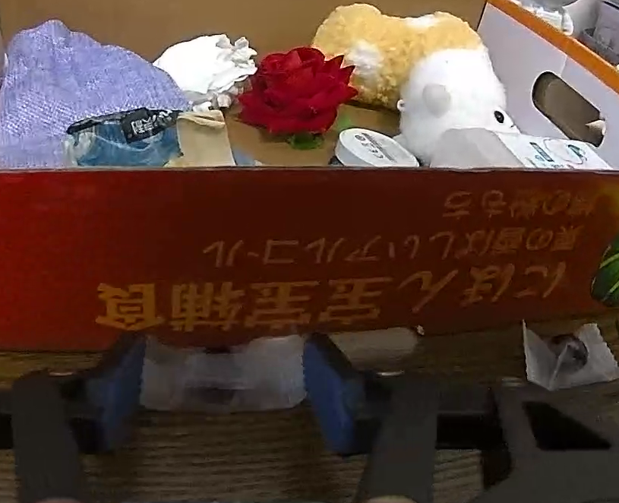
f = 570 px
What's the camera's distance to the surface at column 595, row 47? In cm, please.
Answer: Roughly 50.8 centimeters.
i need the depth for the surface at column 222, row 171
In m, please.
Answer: It's roughly 0.123 meters from the lens.
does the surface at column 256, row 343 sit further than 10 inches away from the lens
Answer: no
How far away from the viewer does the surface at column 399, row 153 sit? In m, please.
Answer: Its depth is about 0.254 meters.
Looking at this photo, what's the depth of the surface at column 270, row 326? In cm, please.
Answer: About 16.6 centimeters from the camera.
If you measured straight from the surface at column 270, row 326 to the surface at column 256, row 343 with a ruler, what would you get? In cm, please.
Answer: approx 0.8 centimeters
